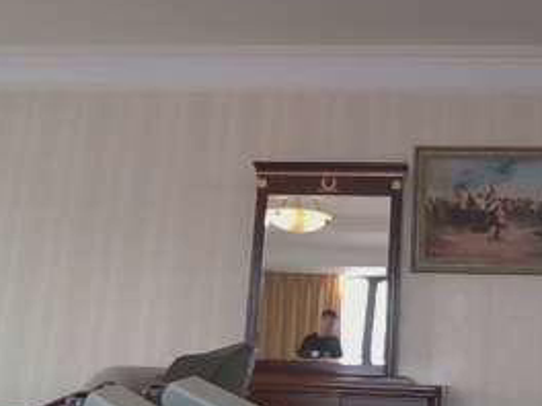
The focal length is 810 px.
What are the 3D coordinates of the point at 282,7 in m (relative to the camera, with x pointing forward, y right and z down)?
(3.547, 0.056, -0.862)

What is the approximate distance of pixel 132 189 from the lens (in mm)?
4072

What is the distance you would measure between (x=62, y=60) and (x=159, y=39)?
1.842 ft

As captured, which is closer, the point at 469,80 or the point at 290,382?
the point at 290,382

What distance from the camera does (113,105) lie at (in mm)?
4188

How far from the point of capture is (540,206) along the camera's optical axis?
140.15 inches

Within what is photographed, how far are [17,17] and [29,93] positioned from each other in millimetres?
469

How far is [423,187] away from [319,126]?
23.46 inches

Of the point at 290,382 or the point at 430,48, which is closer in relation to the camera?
the point at 290,382

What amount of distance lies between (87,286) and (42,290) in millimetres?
222

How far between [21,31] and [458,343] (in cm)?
257.2

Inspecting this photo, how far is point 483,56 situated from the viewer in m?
3.764

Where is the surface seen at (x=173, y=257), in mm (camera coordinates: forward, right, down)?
(3951, -443, 254)

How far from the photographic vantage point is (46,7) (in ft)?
12.521

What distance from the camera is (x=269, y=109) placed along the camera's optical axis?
3.987 metres

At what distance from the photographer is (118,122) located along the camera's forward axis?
4.164 meters

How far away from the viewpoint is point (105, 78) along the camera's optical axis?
4229 millimetres

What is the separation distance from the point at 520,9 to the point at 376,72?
32.20 inches

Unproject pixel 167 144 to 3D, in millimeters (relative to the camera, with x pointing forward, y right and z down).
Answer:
(4078, -490, -290)

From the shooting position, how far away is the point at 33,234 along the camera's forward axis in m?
4.142
